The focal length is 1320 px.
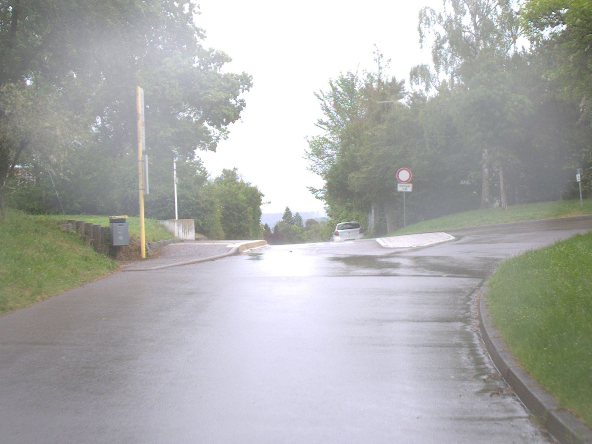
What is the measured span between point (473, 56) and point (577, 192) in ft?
27.4

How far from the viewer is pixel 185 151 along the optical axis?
47628mm

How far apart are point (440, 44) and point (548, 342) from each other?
138 feet

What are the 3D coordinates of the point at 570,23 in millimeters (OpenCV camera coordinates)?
(4797, -3453, 23183)

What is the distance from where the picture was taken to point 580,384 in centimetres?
890

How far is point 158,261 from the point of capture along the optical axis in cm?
2387

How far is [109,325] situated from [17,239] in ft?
24.4

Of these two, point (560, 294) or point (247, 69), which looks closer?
point (560, 294)

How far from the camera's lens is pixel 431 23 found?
52.4m

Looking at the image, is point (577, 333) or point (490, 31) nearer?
point (577, 333)

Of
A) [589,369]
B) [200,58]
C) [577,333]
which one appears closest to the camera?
[589,369]

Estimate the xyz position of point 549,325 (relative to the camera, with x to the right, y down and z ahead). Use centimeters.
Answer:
(225, 92, 1180)

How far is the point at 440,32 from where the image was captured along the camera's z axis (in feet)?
173

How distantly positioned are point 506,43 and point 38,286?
3728 centimetres

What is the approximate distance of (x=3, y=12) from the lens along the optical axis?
25.8 metres

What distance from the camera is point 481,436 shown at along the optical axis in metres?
7.98

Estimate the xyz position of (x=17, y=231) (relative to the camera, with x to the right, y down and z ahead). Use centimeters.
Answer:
(-456, 15, 2167)

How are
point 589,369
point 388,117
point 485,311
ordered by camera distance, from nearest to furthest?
point 589,369 < point 485,311 < point 388,117

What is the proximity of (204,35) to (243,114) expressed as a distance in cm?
314

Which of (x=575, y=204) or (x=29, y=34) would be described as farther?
(x=575, y=204)

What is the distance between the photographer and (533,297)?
46.9 feet

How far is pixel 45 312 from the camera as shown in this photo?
14325mm

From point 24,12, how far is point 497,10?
29.6m
